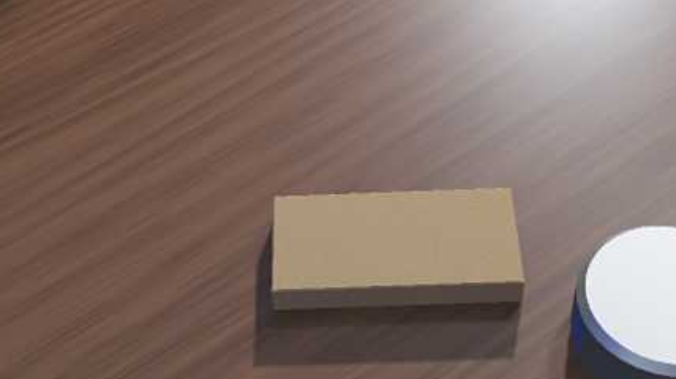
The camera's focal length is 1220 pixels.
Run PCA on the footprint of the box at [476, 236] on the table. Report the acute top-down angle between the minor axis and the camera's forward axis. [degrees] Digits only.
1
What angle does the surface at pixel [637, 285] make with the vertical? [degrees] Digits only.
90
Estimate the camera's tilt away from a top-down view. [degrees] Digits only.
41
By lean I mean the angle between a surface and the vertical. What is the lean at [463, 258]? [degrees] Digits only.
90
